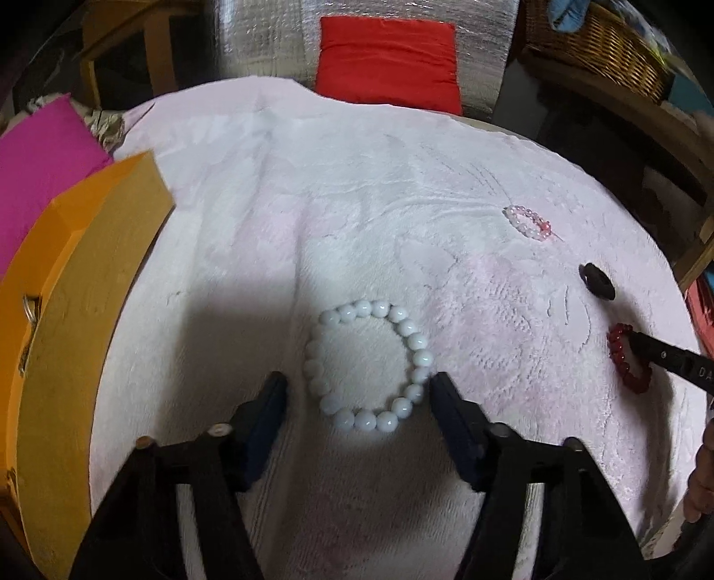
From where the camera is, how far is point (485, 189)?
0.233m

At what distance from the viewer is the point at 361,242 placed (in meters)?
0.174

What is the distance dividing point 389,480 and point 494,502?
0.210 feet

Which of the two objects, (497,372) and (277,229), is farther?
(277,229)

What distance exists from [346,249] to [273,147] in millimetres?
208

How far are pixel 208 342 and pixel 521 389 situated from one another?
0.170m

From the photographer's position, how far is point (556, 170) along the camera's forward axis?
1.041 feet

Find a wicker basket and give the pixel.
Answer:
(597, 45)

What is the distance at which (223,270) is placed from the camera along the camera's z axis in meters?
0.162

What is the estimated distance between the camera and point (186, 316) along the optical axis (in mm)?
143

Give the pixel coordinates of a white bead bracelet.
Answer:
(367, 365)

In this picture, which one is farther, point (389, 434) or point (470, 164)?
point (470, 164)

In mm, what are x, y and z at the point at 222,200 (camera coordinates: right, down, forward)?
(-118, -94, 209)

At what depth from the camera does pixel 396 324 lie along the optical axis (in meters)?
0.142

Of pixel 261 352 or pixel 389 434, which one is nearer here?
pixel 389 434

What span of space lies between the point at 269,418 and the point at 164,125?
60.0 cm

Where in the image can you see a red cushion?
(388, 63)

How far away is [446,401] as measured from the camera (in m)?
0.097

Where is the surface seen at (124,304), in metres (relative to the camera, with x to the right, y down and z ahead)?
(-0.170, -0.002, 0.148)

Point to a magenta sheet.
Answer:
(40, 165)

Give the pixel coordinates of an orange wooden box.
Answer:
(85, 312)

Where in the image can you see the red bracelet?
(626,357)

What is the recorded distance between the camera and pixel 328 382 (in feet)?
0.406
